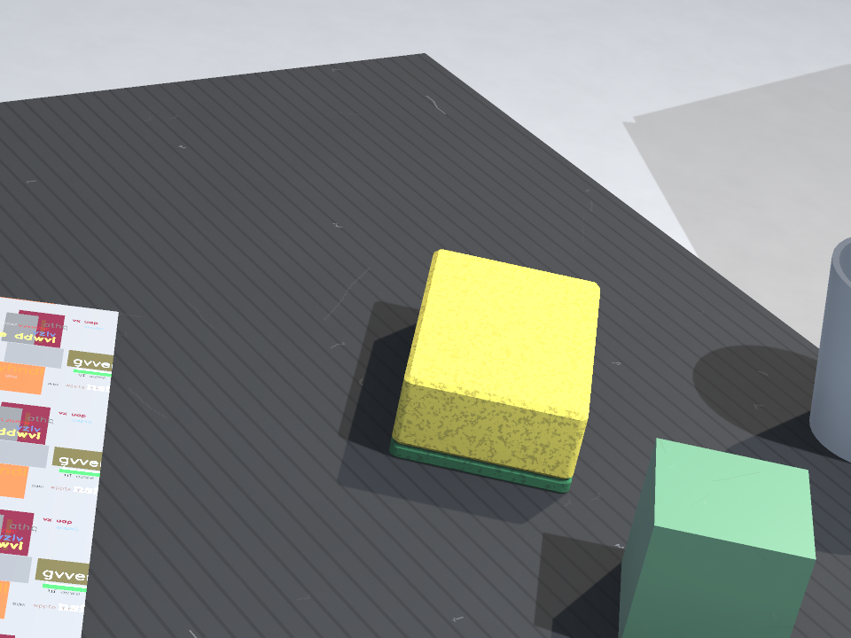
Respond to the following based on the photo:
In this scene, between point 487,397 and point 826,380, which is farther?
point 826,380

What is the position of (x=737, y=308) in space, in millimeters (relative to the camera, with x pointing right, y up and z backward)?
(145, 5, -1050)

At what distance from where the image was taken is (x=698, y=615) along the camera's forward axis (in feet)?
2.611

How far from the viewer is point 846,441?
37.27 inches

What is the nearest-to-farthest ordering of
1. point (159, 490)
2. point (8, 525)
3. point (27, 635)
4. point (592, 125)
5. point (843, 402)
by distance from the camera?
1. point (27, 635)
2. point (8, 525)
3. point (159, 490)
4. point (843, 402)
5. point (592, 125)

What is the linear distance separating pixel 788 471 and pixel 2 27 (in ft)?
7.366

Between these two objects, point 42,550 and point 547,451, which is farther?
point 547,451

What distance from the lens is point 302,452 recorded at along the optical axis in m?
0.882

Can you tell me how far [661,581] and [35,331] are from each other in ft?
0.913

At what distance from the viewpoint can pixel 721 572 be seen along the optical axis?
2.579 feet

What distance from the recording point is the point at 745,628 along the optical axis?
0.797 meters

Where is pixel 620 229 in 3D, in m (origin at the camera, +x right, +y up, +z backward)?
(0.095, 0.044, -1.100)

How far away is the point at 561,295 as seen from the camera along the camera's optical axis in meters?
0.951

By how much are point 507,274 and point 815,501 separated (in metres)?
0.161

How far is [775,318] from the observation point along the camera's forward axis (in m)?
1.049

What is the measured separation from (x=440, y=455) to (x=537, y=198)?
0.841ft

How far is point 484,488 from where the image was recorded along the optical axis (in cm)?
88.3
